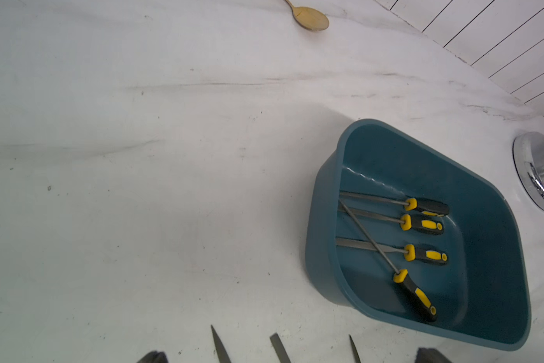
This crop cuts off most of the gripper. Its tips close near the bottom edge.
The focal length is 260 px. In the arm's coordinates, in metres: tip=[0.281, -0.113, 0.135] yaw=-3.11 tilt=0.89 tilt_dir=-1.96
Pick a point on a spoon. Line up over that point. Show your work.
Spoon: pixel (308, 17)
Spot straight below the gripper: (212, 331)
Error right in the picture ≈ 0.091 m
Error up in the picture ≈ 0.342 m
Picture right, in the arm's axes = (cos(yaw), sin(yaw)) = (cos(-3.11), sin(-3.11)) = (-1.000, -0.032)
Picture up, in the arm's axes = (-sin(yaw), cos(yaw)) = (0.032, -1.000)
Move = error right × picture right + error up × picture up = 0.091 × (-1.000, -0.032) + 0.342 × (0.032, -1.000) = (-0.080, -0.345) m
New position = tip + move = (0.281, -0.113) + (-0.080, -0.345) = (0.201, -0.458) m
Distance to move = √((-0.080)² + (-0.345)²) = 0.354 m
Already lined up (within 0.02 m)? 0.354 ≥ 0.02, so no
